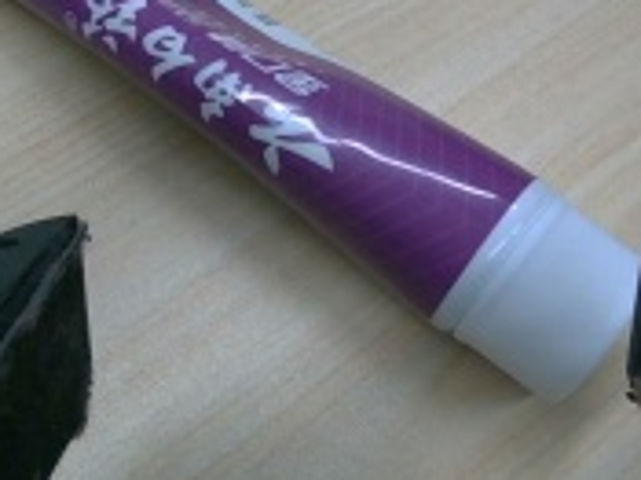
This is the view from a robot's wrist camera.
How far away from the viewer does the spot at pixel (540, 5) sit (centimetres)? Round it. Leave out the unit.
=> 18
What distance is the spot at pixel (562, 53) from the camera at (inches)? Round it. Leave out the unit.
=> 7
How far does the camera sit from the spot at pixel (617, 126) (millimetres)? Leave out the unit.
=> 166
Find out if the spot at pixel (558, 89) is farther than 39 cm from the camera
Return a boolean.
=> false
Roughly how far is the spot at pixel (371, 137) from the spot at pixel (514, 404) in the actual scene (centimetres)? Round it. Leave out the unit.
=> 5
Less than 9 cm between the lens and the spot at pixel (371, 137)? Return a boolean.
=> false
